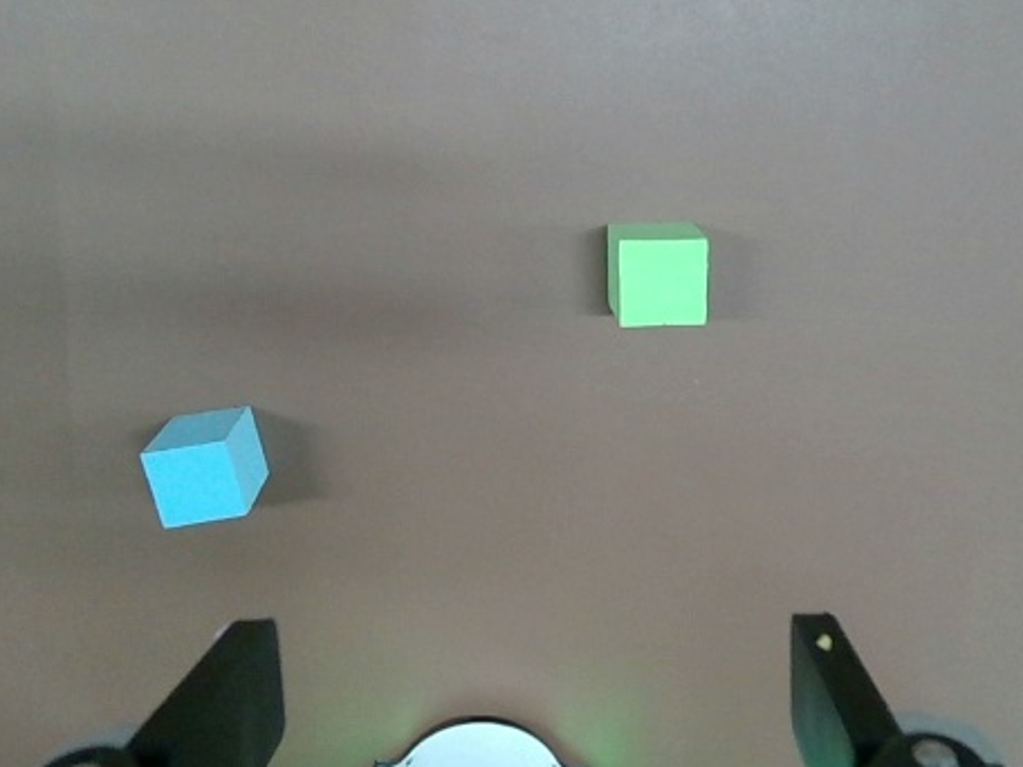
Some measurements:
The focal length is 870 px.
the blue block at pixel (203, 463), width
Give it in centimeters. Return JSON.

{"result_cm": 7.8}

Tell me the distance from the viewpoint to the green cube at pixel (658, 261). Give it in centimeters. Return JSON.

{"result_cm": 57.0}

In this picture, how far from the camera is the blue block at pixel (203, 463)? Give it in centimeters. Return JSON.

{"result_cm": 58.6}

